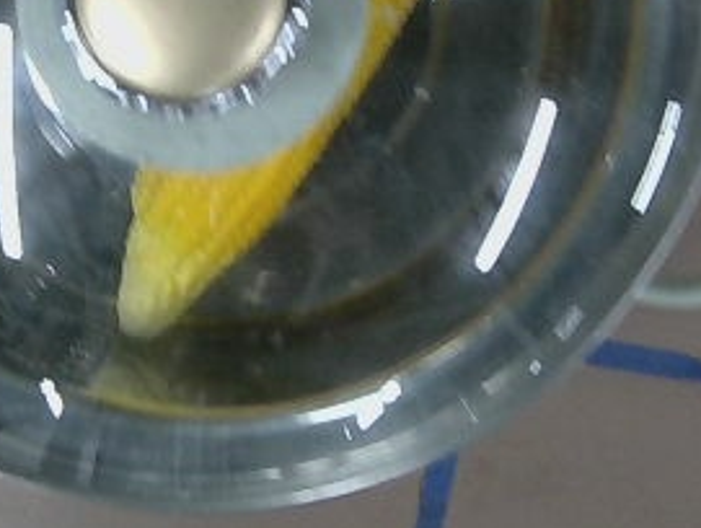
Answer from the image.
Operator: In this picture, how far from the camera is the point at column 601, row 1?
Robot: Roughly 30.7 centimetres
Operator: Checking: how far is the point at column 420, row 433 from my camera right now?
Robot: Roughly 29.3 centimetres
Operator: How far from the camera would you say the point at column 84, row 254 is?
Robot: Roughly 35.9 centimetres
